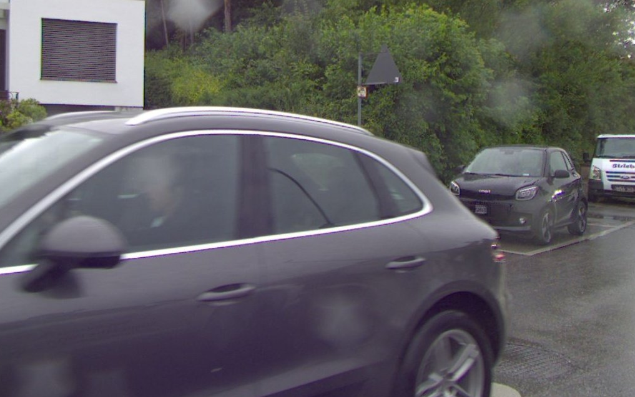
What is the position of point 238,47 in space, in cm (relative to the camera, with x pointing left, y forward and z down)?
(315, 2406, -579)

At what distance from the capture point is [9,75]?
16.6m

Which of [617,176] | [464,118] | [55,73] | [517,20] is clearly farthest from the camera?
[517,20]

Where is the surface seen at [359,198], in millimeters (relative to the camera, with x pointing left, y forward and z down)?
(-186, 2910, -3)

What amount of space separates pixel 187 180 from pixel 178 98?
1873 cm

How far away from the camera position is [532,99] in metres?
22.2

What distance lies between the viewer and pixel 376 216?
11.3 ft

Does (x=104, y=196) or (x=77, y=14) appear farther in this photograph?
(x=77, y=14)

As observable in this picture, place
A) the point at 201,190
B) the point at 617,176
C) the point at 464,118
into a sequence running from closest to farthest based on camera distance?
the point at 201,190, the point at 464,118, the point at 617,176

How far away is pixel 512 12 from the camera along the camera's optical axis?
22.5 metres

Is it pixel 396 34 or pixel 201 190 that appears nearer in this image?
pixel 201 190

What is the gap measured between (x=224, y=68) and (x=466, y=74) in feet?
27.3

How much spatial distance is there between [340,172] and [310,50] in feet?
49.9

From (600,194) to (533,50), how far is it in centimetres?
719

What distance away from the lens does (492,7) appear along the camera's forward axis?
24.6 meters

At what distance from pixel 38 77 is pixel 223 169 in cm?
1701

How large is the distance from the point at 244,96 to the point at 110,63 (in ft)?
25.1

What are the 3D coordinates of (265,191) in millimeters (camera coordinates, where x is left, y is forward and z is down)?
(261, 3010, -31)

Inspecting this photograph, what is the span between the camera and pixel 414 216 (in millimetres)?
3178

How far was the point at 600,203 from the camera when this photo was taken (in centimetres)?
1892

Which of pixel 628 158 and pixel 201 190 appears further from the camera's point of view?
pixel 628 158

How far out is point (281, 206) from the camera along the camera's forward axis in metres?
2.97

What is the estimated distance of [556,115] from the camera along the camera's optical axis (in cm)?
2288
